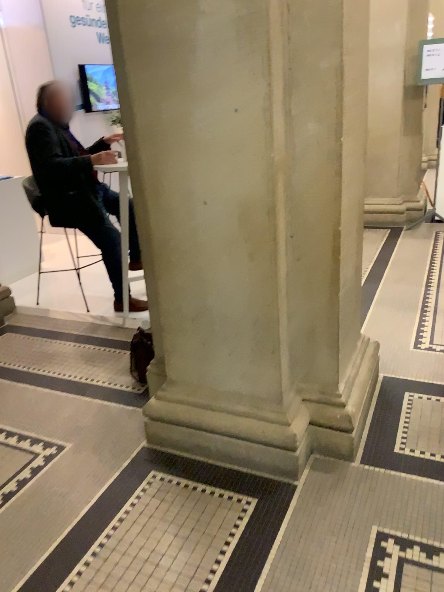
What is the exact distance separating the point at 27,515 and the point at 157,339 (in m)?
0.85

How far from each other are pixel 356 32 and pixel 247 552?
6.03 feet

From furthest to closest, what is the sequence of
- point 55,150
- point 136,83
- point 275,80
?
point 55,150 → point 136,83 → point 275,80

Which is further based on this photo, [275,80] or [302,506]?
[302,506]

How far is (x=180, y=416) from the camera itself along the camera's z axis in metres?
2.14

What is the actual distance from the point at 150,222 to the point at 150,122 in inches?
14.9

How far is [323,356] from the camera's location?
2020mm

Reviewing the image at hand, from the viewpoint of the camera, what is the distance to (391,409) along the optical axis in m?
2.35

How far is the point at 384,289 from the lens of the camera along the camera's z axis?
147 inches

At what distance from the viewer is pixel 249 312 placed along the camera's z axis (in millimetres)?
1890

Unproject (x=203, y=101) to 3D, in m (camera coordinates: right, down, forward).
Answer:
(-0.07, -0.65, 1.65)

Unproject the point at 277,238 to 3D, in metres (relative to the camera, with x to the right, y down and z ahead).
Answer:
(0.19, -0.20, 1.75)

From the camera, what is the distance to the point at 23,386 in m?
2.83

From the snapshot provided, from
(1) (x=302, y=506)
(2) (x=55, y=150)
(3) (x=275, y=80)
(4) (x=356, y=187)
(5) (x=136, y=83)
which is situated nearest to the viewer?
(3) (x=275, y=80)

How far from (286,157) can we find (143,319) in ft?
6.55

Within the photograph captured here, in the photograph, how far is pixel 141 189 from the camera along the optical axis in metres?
1.95

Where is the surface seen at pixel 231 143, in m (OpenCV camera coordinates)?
(0.03, -0.51, 1.67)

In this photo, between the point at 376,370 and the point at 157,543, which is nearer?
the point at 157,543

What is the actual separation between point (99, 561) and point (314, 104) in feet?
5.69

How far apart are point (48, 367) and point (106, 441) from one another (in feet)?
2.99

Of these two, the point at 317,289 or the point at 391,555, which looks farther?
the point at 317,289

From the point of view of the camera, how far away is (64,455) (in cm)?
222

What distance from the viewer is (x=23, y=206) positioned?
14.9 feet
